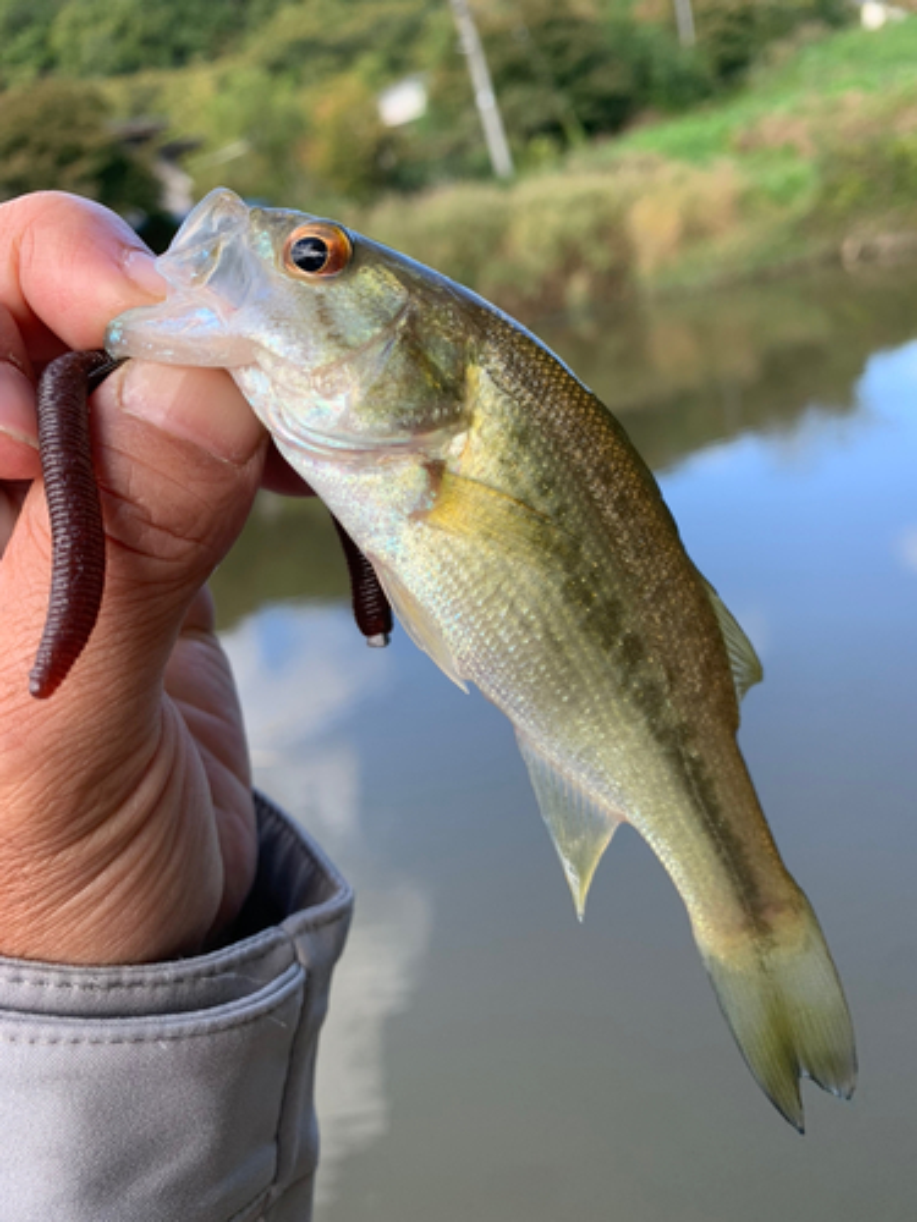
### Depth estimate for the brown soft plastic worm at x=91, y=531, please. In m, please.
0.193 metres

